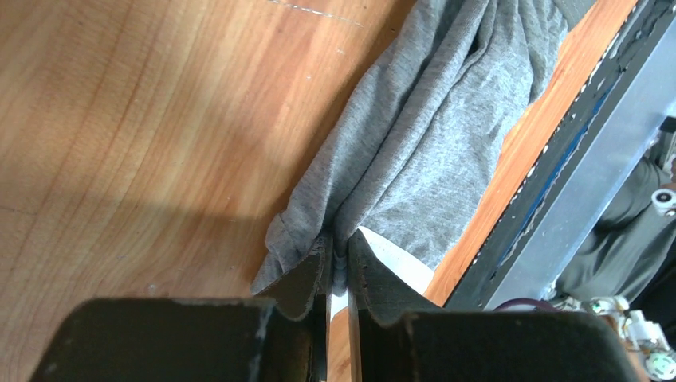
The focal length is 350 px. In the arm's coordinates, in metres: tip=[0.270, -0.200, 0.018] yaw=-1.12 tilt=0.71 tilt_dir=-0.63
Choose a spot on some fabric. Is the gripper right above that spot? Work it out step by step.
Fabric: pixel (395, 179)
Going straight down, the gripper lands at: (326, 222)
Gap right in the picture ≈ 0.020 m
Gap up in the picture ≈ 0.026 m
Picture right, in the arm's axes = (cos(yaw), sin(yaw)) = (cos(-1.12), sin(-1.12)) = (0.436, -0.900)
Picture up, in the arm's axes = (-sin(yaw), cos(yaw)) = (0.900, 0.436)
Move = gap right × picture right + gap up × picture up = 0.020 × (0.436, -0.900) + 0.026 × (0.900, 0.436) = (0.032, -0.007) m
New position = tip + move = (0.270, -0.200) + (0.032, -0.007) = (0.302, -0.207) m
Length of the move = √(0.032² + (-0.007)²) = 0.033 m
Lined up (within 0.02 m)? 0.033 ≥ 0.02, so no
